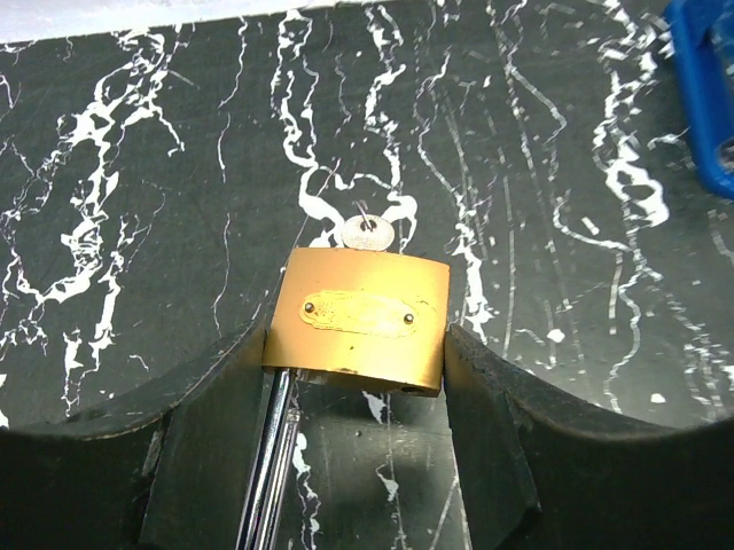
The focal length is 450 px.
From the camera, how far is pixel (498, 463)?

approx. 9.0 cm

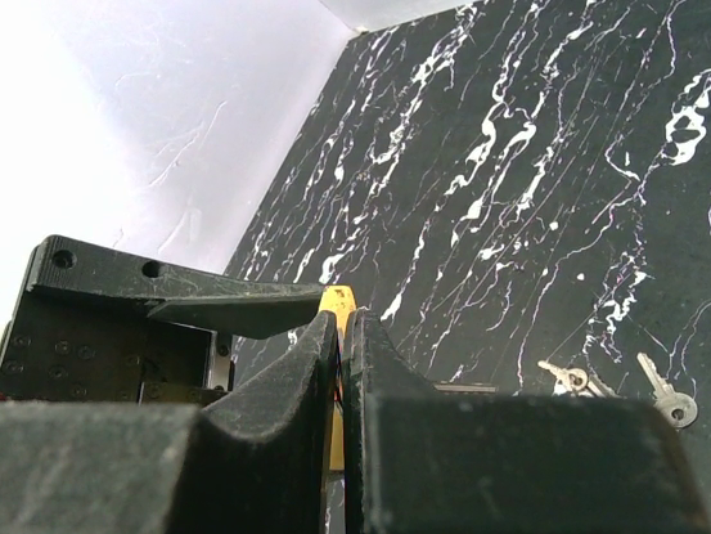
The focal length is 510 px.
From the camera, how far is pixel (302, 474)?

approx. 7.1 cm

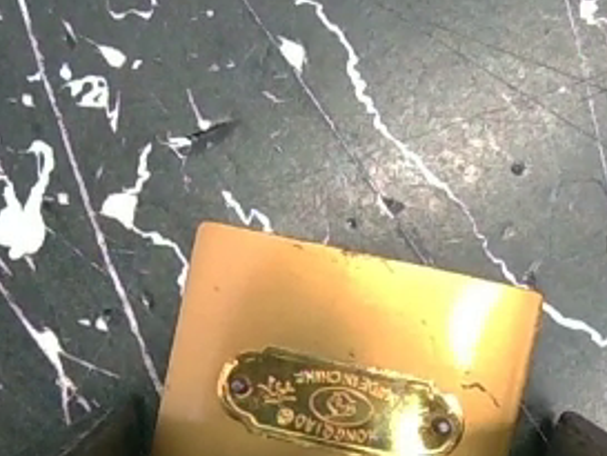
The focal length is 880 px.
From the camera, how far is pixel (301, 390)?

approx. 13.4 cm

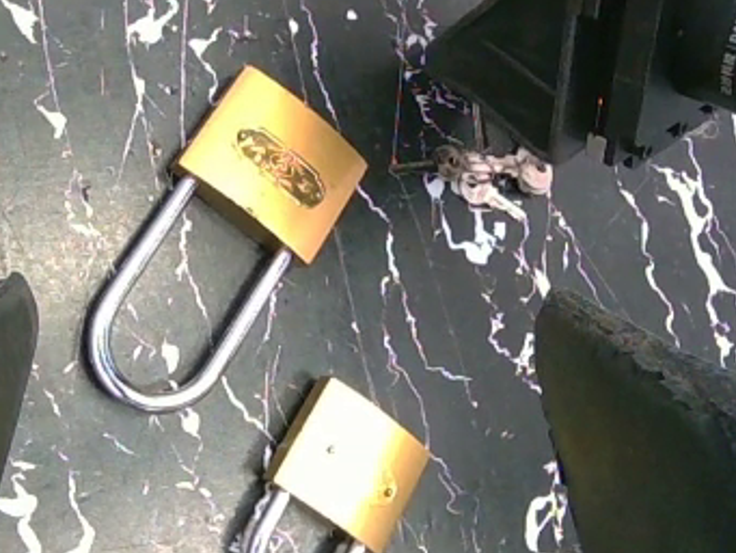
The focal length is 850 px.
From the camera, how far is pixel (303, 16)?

approx. 30.8 cm

